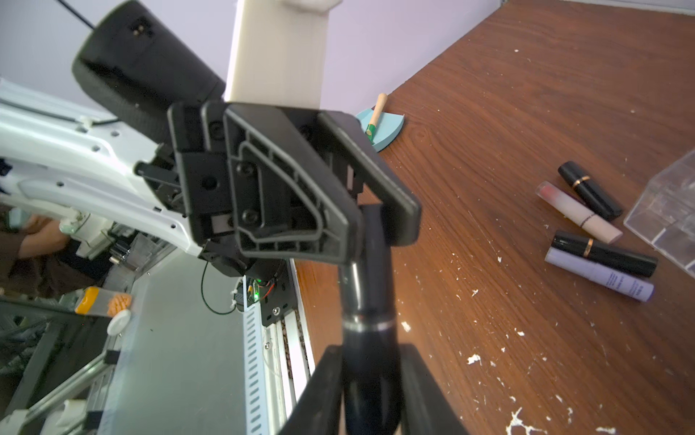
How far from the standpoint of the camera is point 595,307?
247 millimetres

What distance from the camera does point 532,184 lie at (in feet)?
1.116

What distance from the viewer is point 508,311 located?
0.279m

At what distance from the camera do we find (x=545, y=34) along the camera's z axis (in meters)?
0.485

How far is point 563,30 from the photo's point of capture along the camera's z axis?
1.535 feet

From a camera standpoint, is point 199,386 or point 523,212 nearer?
point 523,212

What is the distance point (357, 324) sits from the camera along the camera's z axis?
0.083 meters

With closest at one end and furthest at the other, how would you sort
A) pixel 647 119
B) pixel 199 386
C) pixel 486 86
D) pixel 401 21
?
pixel 647 119
pixel 199 386
pixel 486 86
pixel 401 21

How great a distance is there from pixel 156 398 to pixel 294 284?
1.110 feet

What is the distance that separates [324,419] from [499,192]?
0.373 m

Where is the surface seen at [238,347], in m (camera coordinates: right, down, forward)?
(-0.216, 0.215, 0.435)

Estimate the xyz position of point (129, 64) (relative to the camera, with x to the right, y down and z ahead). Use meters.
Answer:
(-0.134, -0.083, 0.141)

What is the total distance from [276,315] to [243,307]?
3.76 inches

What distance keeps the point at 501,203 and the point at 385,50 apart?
45.3 cm

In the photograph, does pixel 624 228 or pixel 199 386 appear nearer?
pixel 624 228

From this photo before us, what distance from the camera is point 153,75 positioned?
0.489ft

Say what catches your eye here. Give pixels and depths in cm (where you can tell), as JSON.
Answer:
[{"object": "peach lipstick", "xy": [579, 212], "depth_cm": 27.9}, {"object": "lilac lipstick", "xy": [600, 274], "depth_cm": 24.4}, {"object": "dustpan", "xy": [391, 126], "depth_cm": 52.8}, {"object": "worktop", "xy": [508, 113], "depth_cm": 42.3}, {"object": "black lipstick", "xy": [370, 301]}]

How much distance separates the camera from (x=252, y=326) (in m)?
0.444
